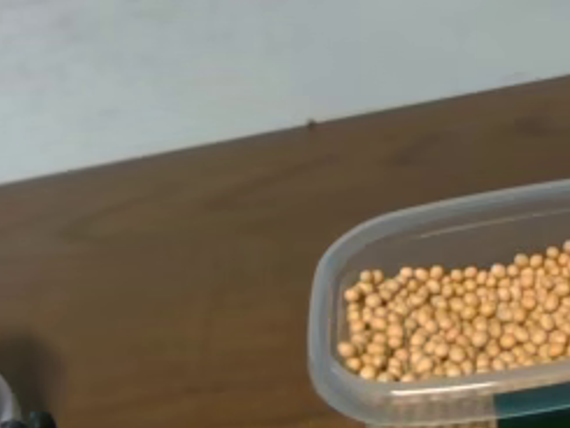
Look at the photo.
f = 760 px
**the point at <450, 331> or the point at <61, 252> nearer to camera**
The point at <450, 331>

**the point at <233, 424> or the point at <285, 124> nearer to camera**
The point at <233, 424>

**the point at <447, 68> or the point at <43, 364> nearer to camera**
The point at <43, 364>

